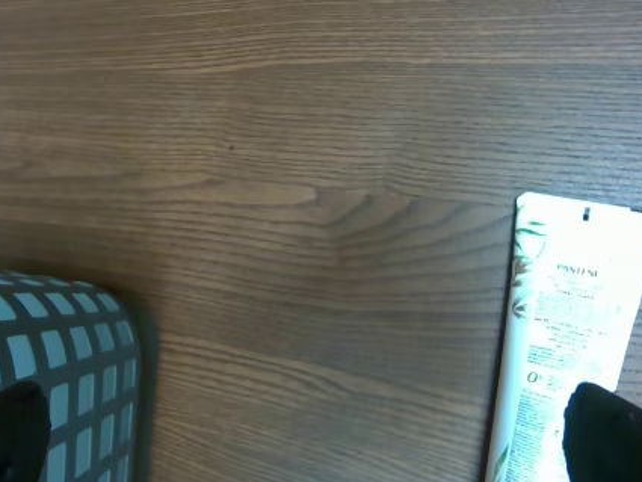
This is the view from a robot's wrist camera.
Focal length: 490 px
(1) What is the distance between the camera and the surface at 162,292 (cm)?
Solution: 38.0 centimetres
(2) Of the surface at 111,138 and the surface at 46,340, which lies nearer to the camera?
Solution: The surface at 46,340
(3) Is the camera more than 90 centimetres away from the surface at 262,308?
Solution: No
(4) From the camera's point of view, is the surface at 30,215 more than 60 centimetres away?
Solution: No
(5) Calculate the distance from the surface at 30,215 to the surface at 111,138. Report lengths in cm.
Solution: 10.6 centimetres
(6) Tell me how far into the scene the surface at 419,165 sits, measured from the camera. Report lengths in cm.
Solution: 32.6 centimetres
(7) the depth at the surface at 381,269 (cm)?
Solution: 33.2 centimetres
